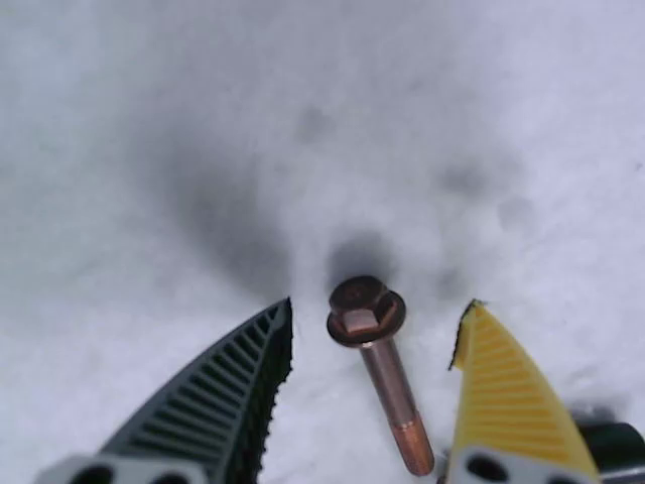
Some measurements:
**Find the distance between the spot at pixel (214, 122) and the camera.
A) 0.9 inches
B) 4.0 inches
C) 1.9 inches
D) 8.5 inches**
B

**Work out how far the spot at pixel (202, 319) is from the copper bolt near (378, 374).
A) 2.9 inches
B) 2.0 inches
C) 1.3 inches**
B

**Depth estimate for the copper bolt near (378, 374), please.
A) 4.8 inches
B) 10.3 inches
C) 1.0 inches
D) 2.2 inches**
A

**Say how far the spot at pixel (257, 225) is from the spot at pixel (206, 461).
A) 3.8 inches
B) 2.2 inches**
B

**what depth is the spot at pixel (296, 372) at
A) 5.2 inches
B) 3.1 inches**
A

